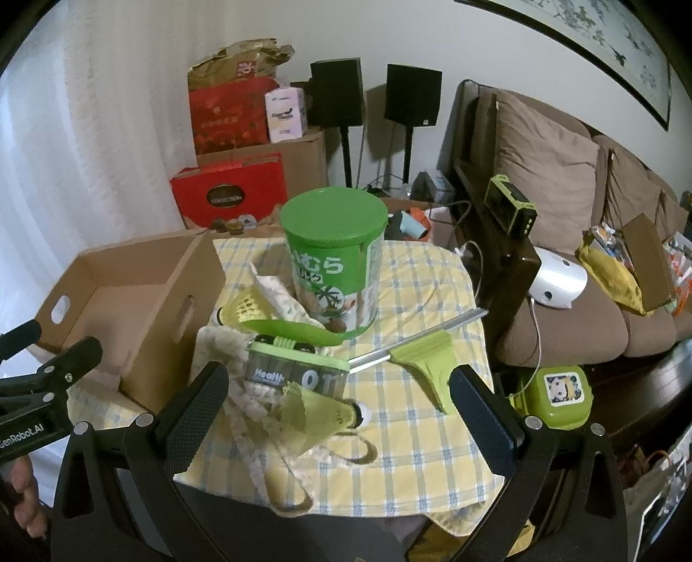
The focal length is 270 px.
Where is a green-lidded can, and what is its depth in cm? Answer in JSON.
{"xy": [335, 264], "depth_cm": 22.9}
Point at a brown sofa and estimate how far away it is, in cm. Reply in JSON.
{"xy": [562, 242], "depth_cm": 70.5}
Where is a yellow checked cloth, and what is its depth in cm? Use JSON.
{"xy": [411, 437], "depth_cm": 22.4}
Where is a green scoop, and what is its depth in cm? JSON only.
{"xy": [289, 329], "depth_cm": 27.2}
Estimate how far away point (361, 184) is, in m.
1.13
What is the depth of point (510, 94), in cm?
60.2
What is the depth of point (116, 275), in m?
0.37
